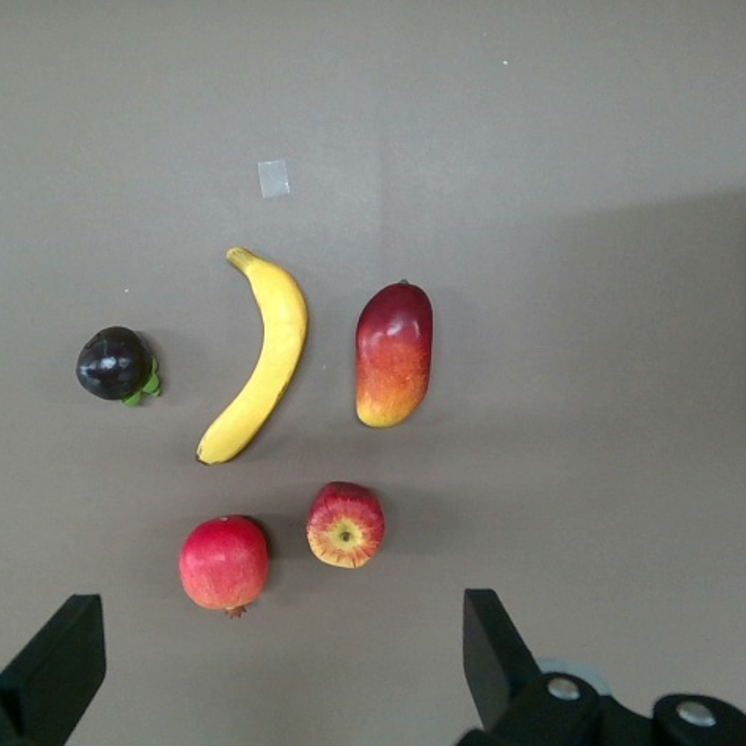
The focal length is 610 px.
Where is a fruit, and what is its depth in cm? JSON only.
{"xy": [224, 556], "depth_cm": 50.7}
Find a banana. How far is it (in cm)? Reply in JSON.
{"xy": [277, 293], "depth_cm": 51.2}
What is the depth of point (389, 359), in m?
0.487
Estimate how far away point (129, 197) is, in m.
0.533
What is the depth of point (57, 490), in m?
0.574
